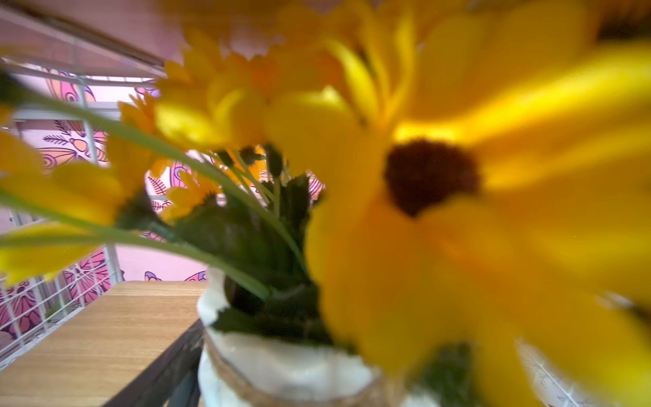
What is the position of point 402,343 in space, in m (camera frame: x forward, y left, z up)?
(0.049, -0.018, -0.029)

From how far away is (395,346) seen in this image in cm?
5.0

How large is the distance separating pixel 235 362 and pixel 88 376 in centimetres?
18.9

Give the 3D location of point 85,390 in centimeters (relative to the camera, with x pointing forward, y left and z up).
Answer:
(15.4, 15.8, -12.0)

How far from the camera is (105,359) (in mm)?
168

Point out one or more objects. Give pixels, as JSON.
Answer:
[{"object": "middle-tier pot", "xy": [281, 363]}]

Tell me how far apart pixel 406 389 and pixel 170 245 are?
65 mm

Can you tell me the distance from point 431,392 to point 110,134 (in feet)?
0.32

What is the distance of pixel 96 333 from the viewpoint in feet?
0.62

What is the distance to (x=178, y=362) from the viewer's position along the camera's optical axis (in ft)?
0.23

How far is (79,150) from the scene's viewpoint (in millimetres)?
498

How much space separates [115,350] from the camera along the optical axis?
0.17m

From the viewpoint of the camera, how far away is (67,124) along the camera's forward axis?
0.48 meters
